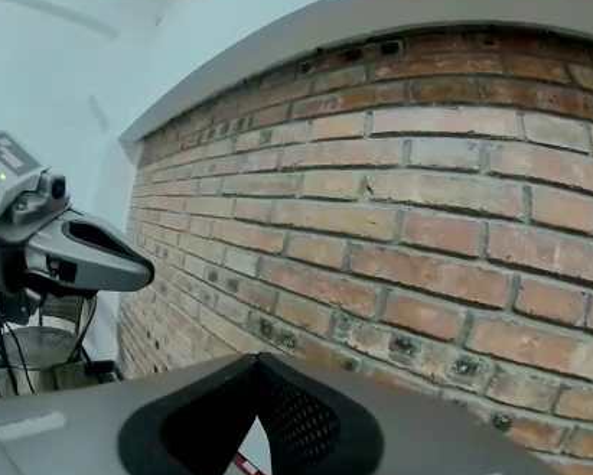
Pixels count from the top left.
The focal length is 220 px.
how far the surface at <87, 130> from the surface at <435, 173>
(in centimeters) Digits only. 146.4
I'm trying to figure out if the surface at <106, 303> or the surface at <176, 250> is closer to the camera. Which? surface at <176, 250>
What's the depth of the surface at <253, 150> in this frame? (in centimeters) Digits only. 50.5
I want to know how far the surface at <87, 130> is from the camera. (in centimeters) Digits only. 77.8
I want to know how far the surface at <123, 70> is from the camera. (in centimeters) Digits only. 68.4
How far does the surface at <411, 84> lie from the point of view of this shot? (in centimeters) Digits only. 32.4
What's the 3D distance the surface at <106, 303> to the surface at <253, 150>? (in centimeters) Digits only. 122.2
